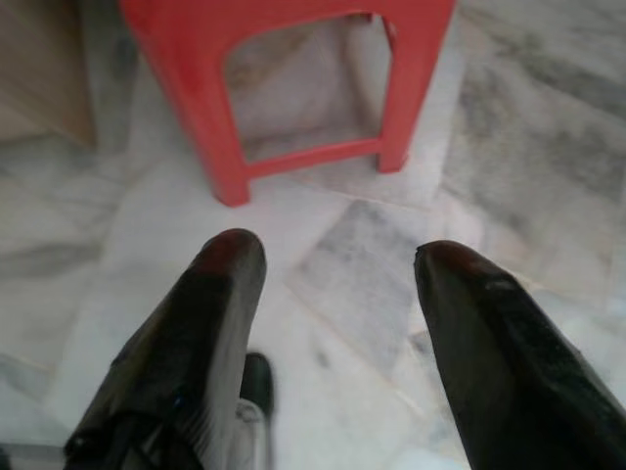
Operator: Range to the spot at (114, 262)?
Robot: 69.8 centimetres
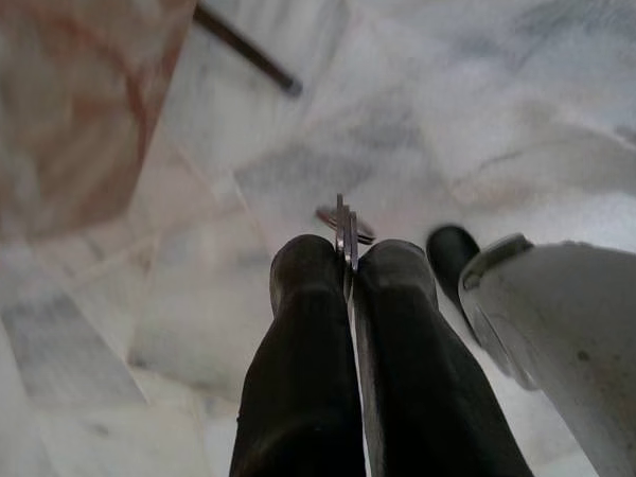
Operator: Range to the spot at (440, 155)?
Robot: 60.9 centimetres
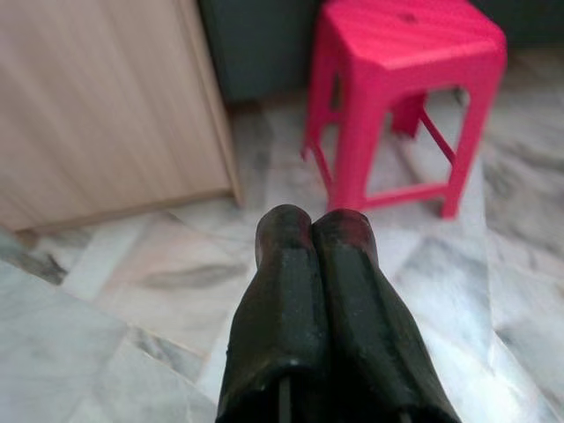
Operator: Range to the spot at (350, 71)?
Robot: 59.9 centimetres
